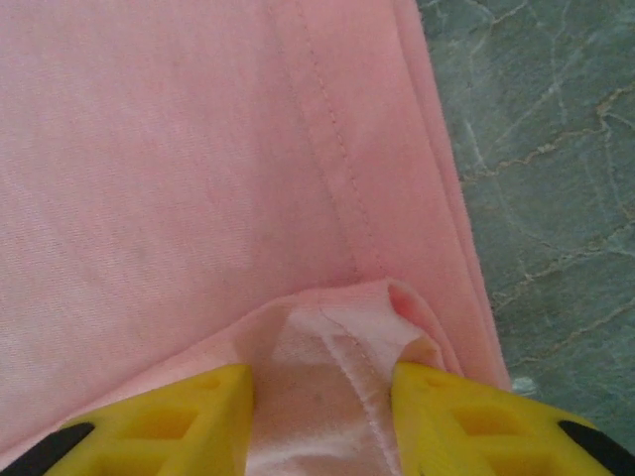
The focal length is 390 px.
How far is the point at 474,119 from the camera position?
81mm

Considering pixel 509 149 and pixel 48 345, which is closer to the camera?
pixel 509 149

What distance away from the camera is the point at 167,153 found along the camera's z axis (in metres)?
0.090

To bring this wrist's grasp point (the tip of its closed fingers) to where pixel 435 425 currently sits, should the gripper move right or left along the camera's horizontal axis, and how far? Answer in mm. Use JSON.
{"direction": "right", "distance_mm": 18}

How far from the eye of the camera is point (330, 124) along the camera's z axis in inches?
3.33

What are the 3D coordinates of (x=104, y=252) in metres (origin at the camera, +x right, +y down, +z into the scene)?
(-0.054, 0.004, 0.097)

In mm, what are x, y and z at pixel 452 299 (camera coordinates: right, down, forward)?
(30, 15, 88)

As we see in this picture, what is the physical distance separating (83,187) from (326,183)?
0.060 m

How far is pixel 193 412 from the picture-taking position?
0.226 feet

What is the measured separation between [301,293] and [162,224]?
3.7cm

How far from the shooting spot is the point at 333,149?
8.6 cm

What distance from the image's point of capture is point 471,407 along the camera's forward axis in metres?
0.070

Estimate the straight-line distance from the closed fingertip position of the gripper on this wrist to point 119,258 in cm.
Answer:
5.9

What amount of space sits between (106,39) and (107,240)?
47 millimetres

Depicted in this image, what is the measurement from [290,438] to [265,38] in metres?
0.092

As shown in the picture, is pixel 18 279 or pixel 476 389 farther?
pixel 18 279

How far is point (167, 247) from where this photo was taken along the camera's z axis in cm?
9.5

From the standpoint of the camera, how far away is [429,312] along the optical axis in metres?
0.085

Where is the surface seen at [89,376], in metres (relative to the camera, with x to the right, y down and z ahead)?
(-0.063, 0.038, 0.104)

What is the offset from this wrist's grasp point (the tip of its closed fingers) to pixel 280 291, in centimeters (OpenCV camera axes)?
(-1.0, -2.2, 0.0)

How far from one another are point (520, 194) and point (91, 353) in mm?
114

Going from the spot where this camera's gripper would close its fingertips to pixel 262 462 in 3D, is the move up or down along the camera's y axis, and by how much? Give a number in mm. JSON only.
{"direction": "down", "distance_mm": 22}

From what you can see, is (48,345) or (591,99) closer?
(591,99)

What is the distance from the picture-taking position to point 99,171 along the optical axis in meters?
0.093

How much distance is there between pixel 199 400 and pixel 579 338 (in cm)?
8.3
